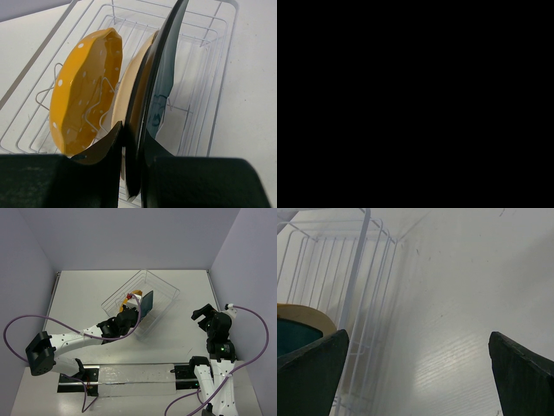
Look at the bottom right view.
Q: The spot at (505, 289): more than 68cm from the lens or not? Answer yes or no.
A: no
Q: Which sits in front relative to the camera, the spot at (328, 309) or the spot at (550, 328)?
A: the spot at (550, 328)
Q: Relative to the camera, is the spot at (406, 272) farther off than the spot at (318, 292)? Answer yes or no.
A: no
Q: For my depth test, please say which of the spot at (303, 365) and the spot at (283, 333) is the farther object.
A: the spot at (283, 333)
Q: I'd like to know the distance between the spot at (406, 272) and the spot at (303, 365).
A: 33.6cm
